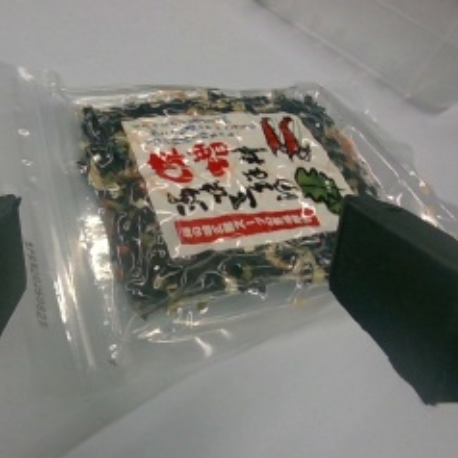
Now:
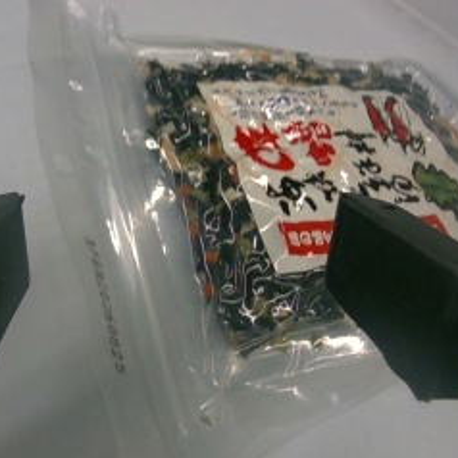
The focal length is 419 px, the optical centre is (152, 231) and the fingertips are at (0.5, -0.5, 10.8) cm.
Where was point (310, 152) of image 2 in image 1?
[208, 167]
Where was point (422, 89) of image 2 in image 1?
[320, 108]
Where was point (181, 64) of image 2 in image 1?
[110, 107]
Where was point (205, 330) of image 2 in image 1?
[113, 301]
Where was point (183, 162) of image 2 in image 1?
[106, 182]
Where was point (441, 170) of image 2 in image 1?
[321, 172]
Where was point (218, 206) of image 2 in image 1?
[129, 213]
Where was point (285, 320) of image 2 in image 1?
[176, 291]
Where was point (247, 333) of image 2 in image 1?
[147, 302]
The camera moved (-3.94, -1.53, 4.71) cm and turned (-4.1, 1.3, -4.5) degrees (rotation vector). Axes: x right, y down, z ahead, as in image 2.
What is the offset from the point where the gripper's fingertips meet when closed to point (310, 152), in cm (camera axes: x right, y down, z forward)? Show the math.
In image 1: (208, 167)
Lens distortion: small
Without the rotation = (208, 167) rotated by (4.1, -1.3, 4.5) degrees = (205, 140)
Disparity in x = 205 - 310 = -105 px
Pixels from centre = 205 - 152 = 53 px
Depth = (focal length · move right - pixels from centre · move ahead) / disparity = (419 · (-3.94) - 53 · 4.71) / (-105) = (-1650.86 - 249.63) / (-105) = -1900.49 / (-105) = 18.1 cm
Right of the camera = (x - centre x) · depth / focal length = (310 - 152) · 18.1 / 419 = 6.8 cm
Down from the camera = (y - centre y) · depth / focal length = (152 - 231) · 18.1 / 419 = -3.4 cm
From the fingertips = (right, down, depth) - fingertips = (6.8, -3.4, 18.1) - (0.5, -0.5, 10.8) = (6.3, -2.9, 7.3) cm
Would closing now pinch that exact spot? no
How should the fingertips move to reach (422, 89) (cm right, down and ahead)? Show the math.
In image 1: (320, 108)
Lens distortion: small
Without the rotation = (320, 108) rotated by (4.1, -1.3, 4.5) degrees = (323, 90)
Disparity in x = 323 - 422 = -99 px
Pixels from centre = 323 - 152 = 171 px
Depth = (focal length · move right - pixels from centre · move ahead) / disparity = (419 · (-3.94) - 171 · 4.71) / (-99) = (-1650.86 - 805.41) / (-99) = -2456.27 / (-99) = 24.8 cm
Right of the camera ≈ 16.2 cm
Down from the camera ≈ -8.5 cm
From the fingertips = (right, down, depth) - fingertips = (16.2, -8.5, 24.8) - (0.5, -0.5, 10.8) = (15.7, -8.0, 14.0) cm
Would closing now pinch that exact spot? no
